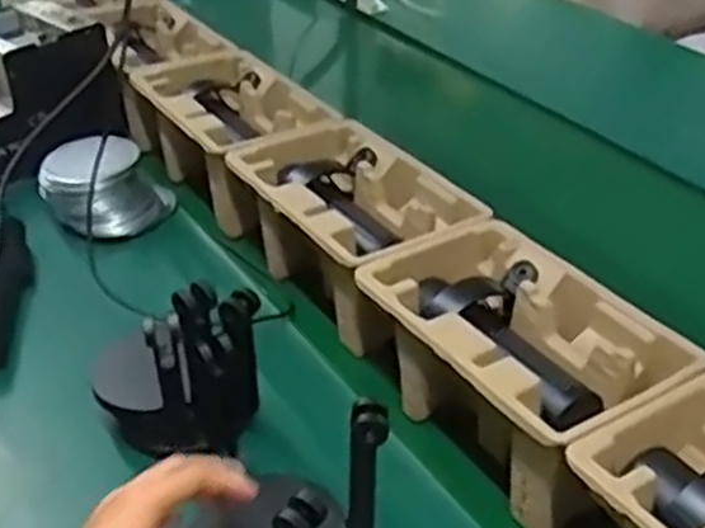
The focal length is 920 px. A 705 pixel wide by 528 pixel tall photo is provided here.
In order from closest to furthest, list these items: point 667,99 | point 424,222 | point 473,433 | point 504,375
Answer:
point 504,375 < point 473,433 < point 424,222 < point 667,99

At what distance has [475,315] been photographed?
69.2 centimetres

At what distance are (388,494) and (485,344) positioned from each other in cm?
12.1

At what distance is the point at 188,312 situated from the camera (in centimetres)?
61.2

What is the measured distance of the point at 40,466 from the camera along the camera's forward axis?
0.660 meters

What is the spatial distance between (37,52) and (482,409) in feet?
1.982

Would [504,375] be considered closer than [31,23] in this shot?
Yes

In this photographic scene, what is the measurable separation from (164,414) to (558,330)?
11.71 inches

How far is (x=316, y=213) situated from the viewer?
0.762 meters

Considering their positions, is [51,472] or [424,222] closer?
[51,472]

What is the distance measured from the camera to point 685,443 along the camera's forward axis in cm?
60.1

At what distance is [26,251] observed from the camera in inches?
34.79

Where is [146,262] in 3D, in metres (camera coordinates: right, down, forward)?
(-0.209, -0.002, 0.938)

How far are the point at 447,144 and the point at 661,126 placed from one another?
1.270ft

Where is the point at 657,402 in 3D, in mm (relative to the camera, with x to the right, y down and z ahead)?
(191, 87, 575)

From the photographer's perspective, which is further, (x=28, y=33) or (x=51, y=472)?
(x=28, y=33)

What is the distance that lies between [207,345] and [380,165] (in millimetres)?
305

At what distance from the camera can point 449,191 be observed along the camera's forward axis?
811 millimetres

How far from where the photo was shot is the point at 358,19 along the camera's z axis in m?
1.548

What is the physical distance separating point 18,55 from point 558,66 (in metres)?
0.987

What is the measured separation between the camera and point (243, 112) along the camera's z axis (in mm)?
1014

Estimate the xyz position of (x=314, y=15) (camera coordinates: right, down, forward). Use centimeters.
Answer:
(-7.6, -49.6, 183.8)

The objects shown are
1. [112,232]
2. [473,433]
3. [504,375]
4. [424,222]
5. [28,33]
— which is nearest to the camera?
[504,375]
